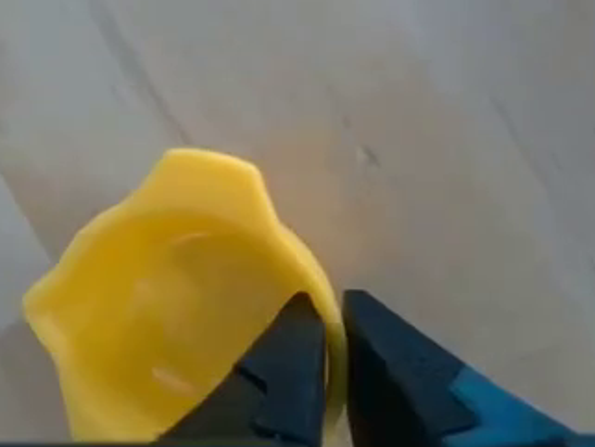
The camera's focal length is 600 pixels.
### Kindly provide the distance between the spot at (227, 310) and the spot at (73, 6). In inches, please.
2.7 inches.

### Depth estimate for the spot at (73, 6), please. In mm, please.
121 millimetres.

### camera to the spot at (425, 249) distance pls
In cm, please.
11.2 centimetres.

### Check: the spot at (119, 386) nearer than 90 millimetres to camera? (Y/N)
N.

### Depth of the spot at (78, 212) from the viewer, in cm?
13.2 centimetres.

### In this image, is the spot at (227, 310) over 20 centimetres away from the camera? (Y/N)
N.

